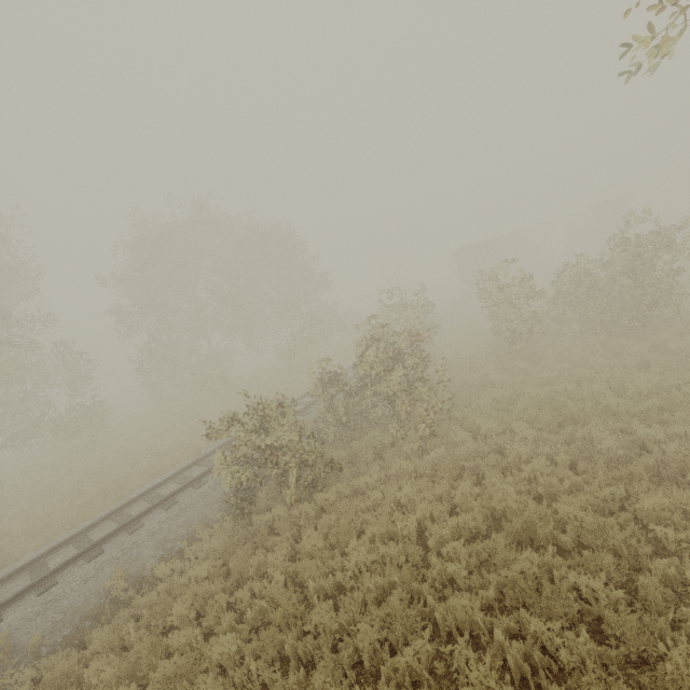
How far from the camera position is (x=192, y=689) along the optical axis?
5.51m

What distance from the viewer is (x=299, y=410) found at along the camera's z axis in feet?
50.6

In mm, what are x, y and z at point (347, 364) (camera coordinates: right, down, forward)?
(181, 1338, 23141)

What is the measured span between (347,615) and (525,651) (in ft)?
9.00

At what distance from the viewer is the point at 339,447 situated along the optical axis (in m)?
11.4

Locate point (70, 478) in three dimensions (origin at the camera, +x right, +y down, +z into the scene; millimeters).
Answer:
(-13582, 6591, 17078)

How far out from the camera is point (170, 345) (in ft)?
79.1

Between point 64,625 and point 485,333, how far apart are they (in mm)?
20470

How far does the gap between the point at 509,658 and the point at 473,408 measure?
7702 millimetres

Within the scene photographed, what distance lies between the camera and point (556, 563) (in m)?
5.56

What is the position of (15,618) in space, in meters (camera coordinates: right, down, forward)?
(-7.46, 6.19, 7.81)

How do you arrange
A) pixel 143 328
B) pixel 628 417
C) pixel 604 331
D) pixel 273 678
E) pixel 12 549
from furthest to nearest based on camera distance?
pixel 143 328 > pixel 604 331 > pixel 12 549 > pixel 628 417 > pixel 273 678

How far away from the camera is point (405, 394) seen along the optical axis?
10.3 metres

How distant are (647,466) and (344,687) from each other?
705cm

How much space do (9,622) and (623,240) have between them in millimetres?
21620

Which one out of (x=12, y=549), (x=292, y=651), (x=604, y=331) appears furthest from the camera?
(x=604, y=331)

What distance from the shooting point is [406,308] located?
18.0 m

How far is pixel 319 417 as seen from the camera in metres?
12.5

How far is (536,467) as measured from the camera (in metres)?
7.58

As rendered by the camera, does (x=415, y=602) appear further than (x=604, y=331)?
No

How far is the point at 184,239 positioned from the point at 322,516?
2445cm

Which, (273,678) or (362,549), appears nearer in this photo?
(273,678)

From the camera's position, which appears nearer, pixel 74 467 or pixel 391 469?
pixel 391 469
